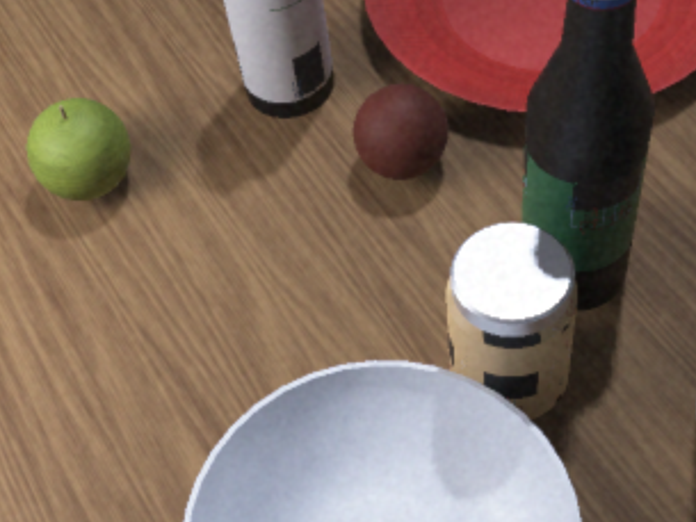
| the jar located at <514, 313> camera range | 22.7 inches |
| viewer distance to the bottle located at <592, 119> | 22.5 inches |
| the surface at <418, 443> depth (from camera) | 25.4 inches |
